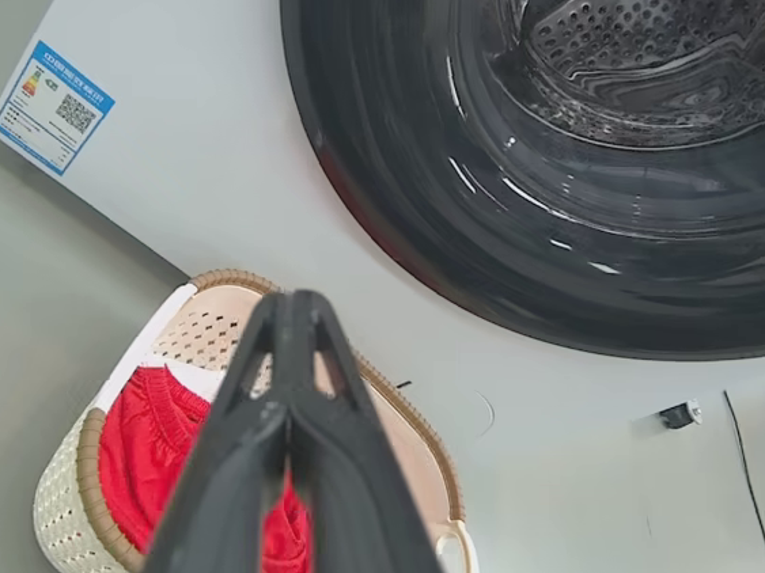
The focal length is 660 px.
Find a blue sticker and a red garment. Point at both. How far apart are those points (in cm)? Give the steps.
Blue sticker: pixel (57, 106), depth ≈ 51.5 cm
Red garment: pixel (154, 421), depth ≈ 48.4 cm
Difference in the image plane ≈ 25.5 cm
Depth difference = 51.5 - 48.4 = 3.1 cm
Straight-line distance = √(difference in the image plane² + depth difference²) = √(25.5² + 3.1²) = 25.7 cm
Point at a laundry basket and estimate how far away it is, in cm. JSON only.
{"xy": [87, 537], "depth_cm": 36.4}
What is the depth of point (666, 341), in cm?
48.1
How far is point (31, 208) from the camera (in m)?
0.58
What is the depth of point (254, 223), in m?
0.54
